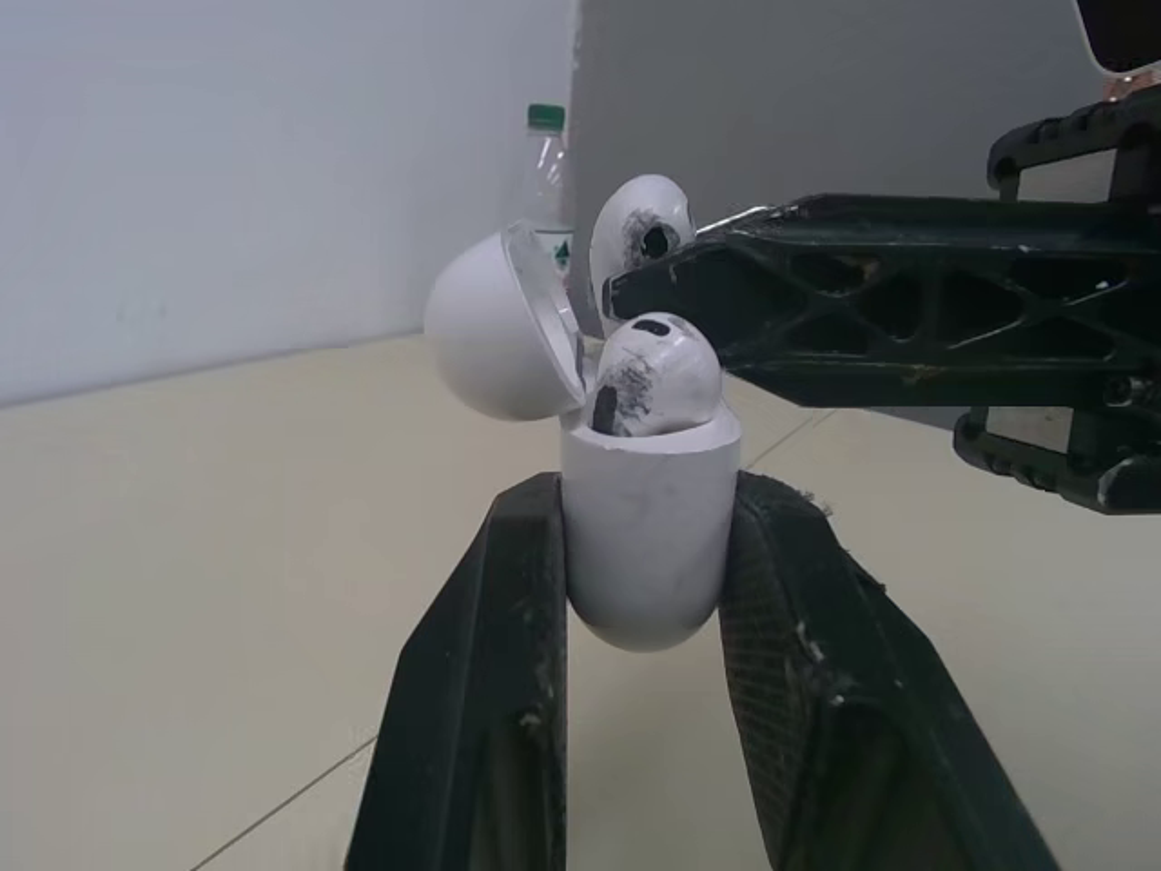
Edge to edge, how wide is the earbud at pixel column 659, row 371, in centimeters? ~1.3 cm
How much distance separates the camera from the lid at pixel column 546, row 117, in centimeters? ~61.2 cm
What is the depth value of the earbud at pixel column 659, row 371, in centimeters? ~7.4 cm
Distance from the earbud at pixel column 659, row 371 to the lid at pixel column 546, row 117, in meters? ~0.603 m
